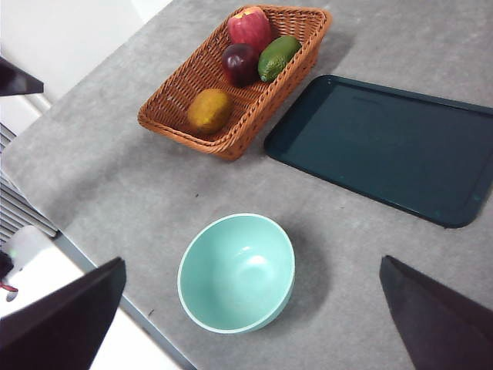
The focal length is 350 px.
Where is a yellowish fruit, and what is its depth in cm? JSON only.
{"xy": [209, 111], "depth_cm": 48.9}
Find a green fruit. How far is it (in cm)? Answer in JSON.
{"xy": [278, 57], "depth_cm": 49.9}
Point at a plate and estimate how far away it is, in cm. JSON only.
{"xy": [385, 146], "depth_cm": 42.0}
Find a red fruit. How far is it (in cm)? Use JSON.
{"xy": [249, 27], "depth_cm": 54.2}
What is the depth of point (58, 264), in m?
0.48
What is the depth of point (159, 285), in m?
0.41
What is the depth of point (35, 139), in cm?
68.8
